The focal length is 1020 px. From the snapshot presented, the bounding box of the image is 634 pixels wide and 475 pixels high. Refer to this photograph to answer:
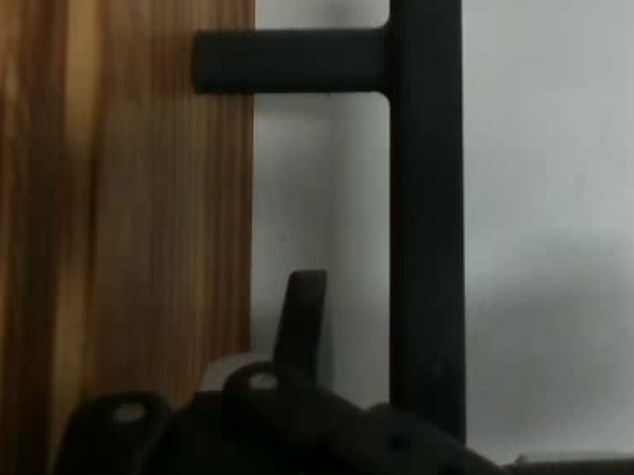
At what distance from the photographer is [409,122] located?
194 millimetres

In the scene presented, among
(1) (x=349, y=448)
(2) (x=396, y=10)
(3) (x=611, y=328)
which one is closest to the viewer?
(1) (x=349, y=448)

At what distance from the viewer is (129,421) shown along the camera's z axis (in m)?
0.129

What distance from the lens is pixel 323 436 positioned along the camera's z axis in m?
0.122

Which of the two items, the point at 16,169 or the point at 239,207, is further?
the point at 239,207

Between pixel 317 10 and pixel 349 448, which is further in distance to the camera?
pixel 317 10

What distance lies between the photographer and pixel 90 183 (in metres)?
0.141

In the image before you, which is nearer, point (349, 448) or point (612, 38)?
point (349, 448)

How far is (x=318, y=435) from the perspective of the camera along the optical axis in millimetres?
124

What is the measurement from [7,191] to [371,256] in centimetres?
13.6

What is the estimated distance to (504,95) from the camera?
0.256 metres

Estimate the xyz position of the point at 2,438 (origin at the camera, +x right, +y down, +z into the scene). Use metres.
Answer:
(-0.038, 0.025, 0.132)

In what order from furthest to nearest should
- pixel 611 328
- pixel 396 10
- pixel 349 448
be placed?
1. pixel 611 328
2. pixel 396 10
3. pixel 349 448

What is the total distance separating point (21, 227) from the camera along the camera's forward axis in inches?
5.25

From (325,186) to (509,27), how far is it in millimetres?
63

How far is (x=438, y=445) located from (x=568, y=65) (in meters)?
0.163

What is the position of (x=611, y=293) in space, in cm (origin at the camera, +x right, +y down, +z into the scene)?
(7.2, 1.4, 24.9)

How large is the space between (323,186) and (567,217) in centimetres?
6.2

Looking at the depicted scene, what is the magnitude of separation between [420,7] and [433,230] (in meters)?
0.043

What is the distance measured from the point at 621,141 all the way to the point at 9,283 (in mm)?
167

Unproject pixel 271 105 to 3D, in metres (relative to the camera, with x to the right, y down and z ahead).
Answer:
(-0.012, -0.034, 0.265)

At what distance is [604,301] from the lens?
0.816 feet

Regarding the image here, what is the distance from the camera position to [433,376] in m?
0.195
